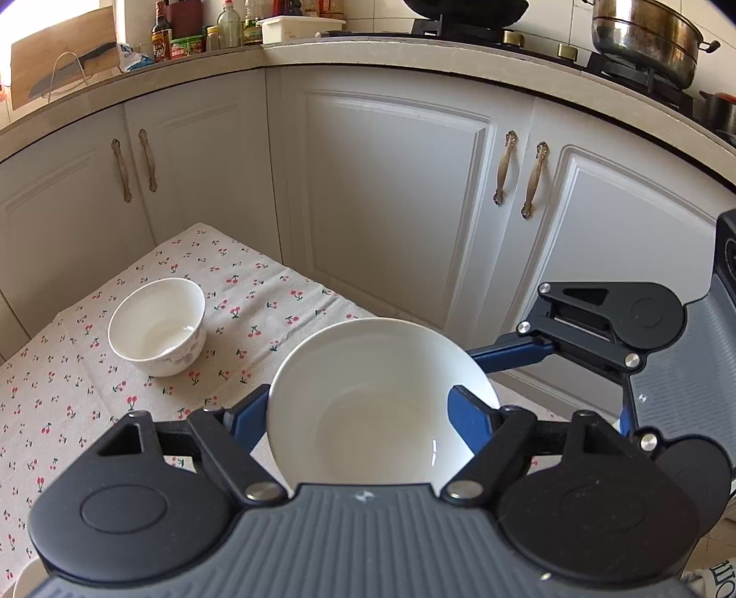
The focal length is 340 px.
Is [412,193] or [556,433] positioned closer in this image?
[556,433]

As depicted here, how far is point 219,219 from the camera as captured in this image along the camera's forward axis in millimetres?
810

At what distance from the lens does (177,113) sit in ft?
1.842

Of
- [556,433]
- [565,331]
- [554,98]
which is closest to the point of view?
[556,433]

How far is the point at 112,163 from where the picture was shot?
0.499 meters

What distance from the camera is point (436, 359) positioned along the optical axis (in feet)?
0.600

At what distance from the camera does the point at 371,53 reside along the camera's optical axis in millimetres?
482

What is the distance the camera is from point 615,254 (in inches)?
18.50

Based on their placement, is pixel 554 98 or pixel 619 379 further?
pixel 554 98

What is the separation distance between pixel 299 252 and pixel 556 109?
2.658 feet

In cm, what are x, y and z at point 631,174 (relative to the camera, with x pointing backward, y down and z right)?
(-38.4, -21.1, 41.6)

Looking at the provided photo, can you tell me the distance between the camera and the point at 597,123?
37.3cm

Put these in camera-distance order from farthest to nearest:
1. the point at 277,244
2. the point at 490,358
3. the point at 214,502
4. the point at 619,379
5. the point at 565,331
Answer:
the point at 277,244
the point at 490,358
the point at 565,331
the point at 619,379
the point at 214,502

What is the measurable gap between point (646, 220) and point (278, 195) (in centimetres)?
90.3

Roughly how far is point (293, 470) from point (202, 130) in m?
0.773

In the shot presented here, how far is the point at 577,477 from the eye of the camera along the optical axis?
0.176 ft

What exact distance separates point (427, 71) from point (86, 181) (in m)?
0.674

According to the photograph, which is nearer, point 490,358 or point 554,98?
point 490,358

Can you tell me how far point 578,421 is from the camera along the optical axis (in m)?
0.086

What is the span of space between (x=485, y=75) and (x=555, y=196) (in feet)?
0.760

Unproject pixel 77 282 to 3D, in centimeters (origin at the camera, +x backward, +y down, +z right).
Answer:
(-53.1, -5.7, -60.4)

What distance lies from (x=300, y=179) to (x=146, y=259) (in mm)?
512

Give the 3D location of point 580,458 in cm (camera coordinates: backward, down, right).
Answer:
(-6.0, 3.3, 4.8)
